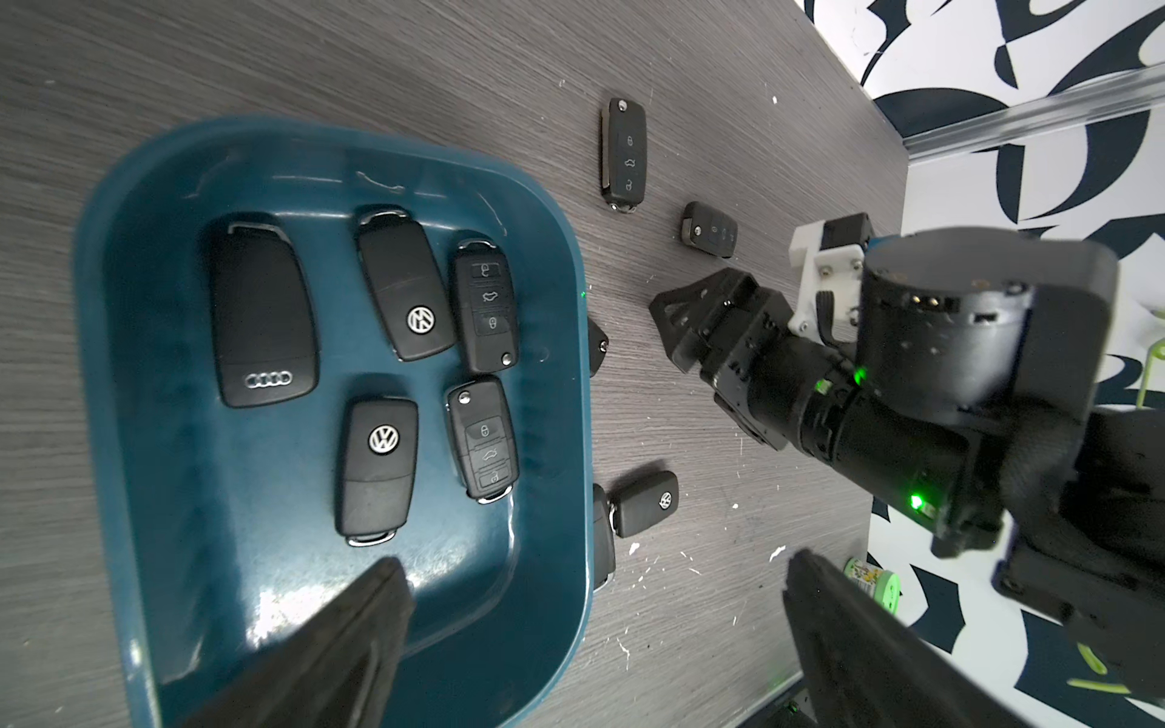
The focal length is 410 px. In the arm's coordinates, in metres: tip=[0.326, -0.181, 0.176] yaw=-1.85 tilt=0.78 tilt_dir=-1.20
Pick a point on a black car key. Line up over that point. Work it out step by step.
Black car key: at (479, 411)
Where the gripper would land: (421, 453)
Gap right in the image ≈ 0.032 m
Gap up in the image ≈ 0.016 m
Image right, in the arm's axes = (cos(yaw), sin(yaw)) = (cos(-1.85), sin(-1.85)) = (-0.276, -0.961)
Image up, in the arm's axes = (-sin(yaw), cos(yaw)) = (0.961, -0.276)
Move = gap right × image right + gap up × image up = 0.032 × (-0.276, -0.961) + 0.016 × (0.961, -0.276) = (0.007, -0.035) m
Goal = tip + move = (0.326, -0.181) + (0.007, -0.035) = (0.333, -0.216) m
Length of the move = √(0.007² + (-0.035)²) = 0.036 m
Lined up to begin with (within 0.02 m)? 0.036 ≥ 0.02, so no
